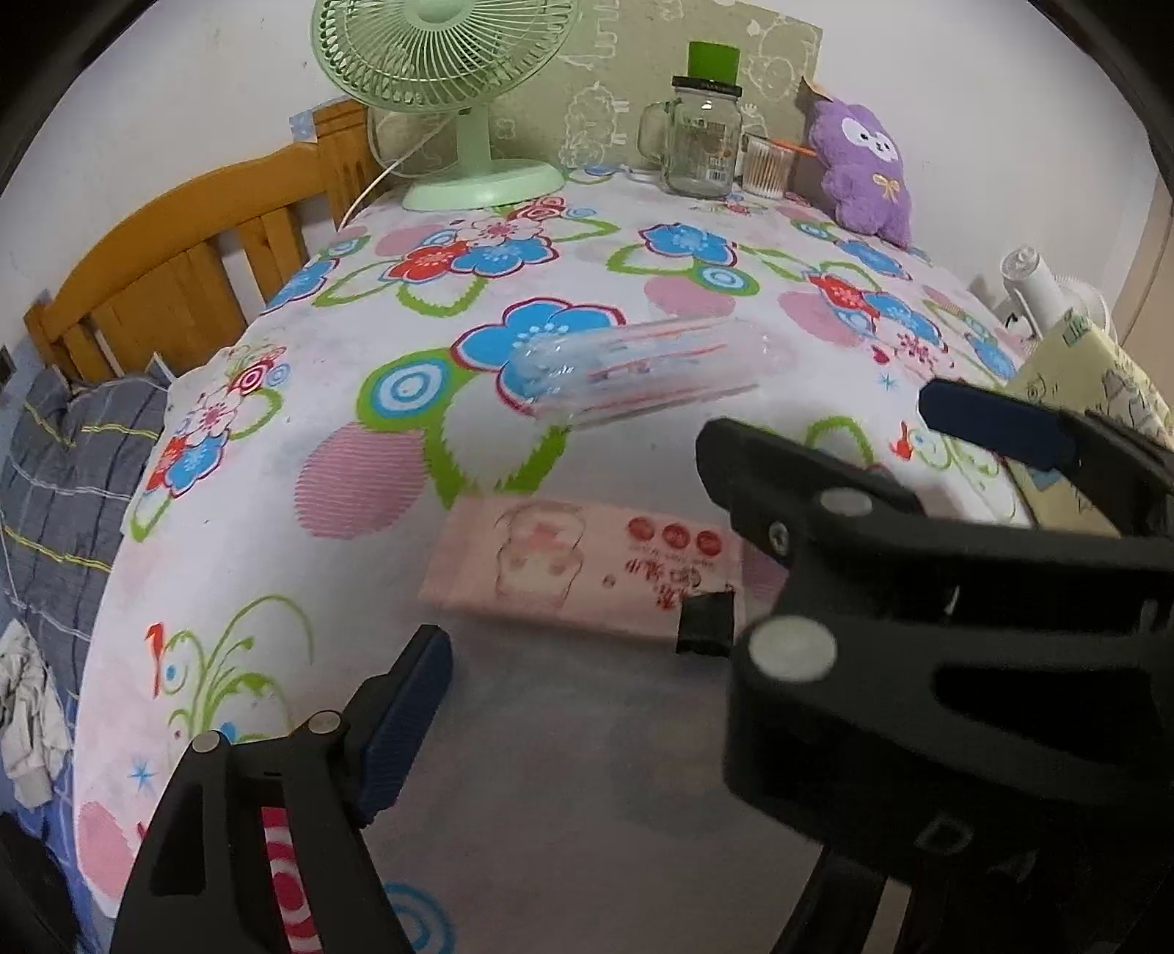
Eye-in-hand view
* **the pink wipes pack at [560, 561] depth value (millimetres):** 133
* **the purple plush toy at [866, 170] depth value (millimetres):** 338
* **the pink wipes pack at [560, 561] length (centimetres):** 10
